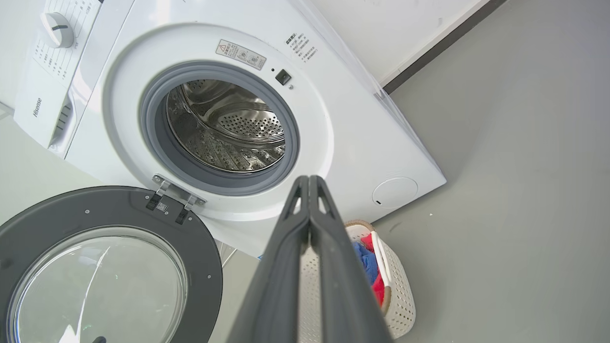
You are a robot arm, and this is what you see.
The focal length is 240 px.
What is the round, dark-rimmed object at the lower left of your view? It is the open door of a front-loading washing machine.
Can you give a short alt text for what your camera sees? A tilted view of a white front-loading washing machine with its door open, a basket of red and blue fabric beside it, and dark gripper fingers in the foreground.
The spot at pixel (50, 40) nearer to the lens than the door at (101, 269)? Write 1 for yes and 0 for no. 1
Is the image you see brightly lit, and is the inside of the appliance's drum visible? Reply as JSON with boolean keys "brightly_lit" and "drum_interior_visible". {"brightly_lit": true, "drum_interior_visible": true}
